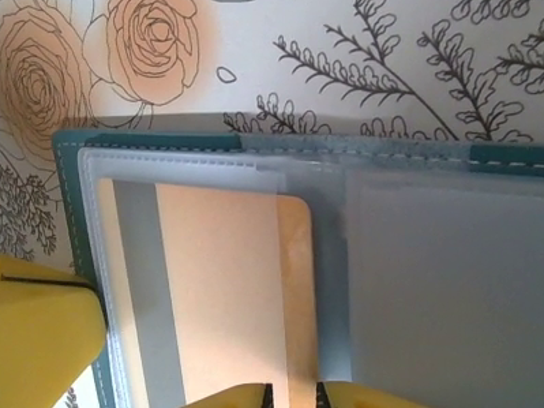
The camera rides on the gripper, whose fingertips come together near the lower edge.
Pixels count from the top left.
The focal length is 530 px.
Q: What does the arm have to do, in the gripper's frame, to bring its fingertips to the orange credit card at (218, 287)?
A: 0.014 m left; 0.015 m up; 0.015 m forward.
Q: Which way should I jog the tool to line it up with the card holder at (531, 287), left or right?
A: Right.
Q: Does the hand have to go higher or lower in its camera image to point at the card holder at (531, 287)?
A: Up.
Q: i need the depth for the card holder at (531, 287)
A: About 0.065 m.
